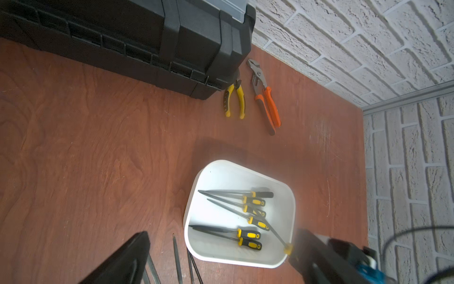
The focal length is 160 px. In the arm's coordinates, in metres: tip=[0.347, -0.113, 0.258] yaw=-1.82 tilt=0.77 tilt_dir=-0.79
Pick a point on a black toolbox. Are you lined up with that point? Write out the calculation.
Black toolbox: pixel (177, 44)
Spot straight below the gripper: (166, 194)
Gap right in the picture ≈ -0.016 m, ignoring height (the point only appears right of the landing spot because of the viewpoint)
Gap up in the picture ≈ 0.195 m
Picture right, in the arm's axes = (cos(yaw), sin(yaw)) = (cos(-1.82), sin(-1.82)) = (-0.247, -0.969)
Picture up, in the arm's axes = (-sin(yaw), cos(yaw)) = (0.969, -0.247)
Move = gap right * picture right + gap up * picture up = -0.016 * (-0.247, -0.969) + 0.195 * (0.969, -0.247) = (0.193, -0.033) m
Goal = tip + move = (0.347, -0.113) + (0.193, -0.033) = (0.540, -0.146) m
Distance to move = sqrt(0.193^2 + (-0.033)^2) = 0.196 m
Lined up (within 0.02 m)? 0.196 >= 0.02, so no
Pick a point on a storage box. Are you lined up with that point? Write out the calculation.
Storage box: pixel (223, 175)
Spot straight below the gripper: (166, 194)
Gap right in the picture ≈ 0.121 m
Gap up in the picture ≈ 0.035 m
Picture right, in the arm's axes = (cos(yaw), sin(yaw)) = (cos(-1.82), sin(-1.82)) = (-0.247, -0.969)
Picture up, in the arm's axes = (-sin(yaw), cos(yaw)) = (0.969, -0.247)
Move = gap right * picture right + gap up * picture up = 0.121 * (-0.247, -0.969) + 0.035 * (0.969, -0.247) = (0.004, -0.126) m
Goal = tip + move = (0.347, -0.113) + (0.004, -0.126) = (0.351, -0.239) m
Distance to move = sqrt(0.004^2 + (-0.126)^2) = 0.126 m
Lined up (within 0.02 m)? 0.126 >= 0.02, so no
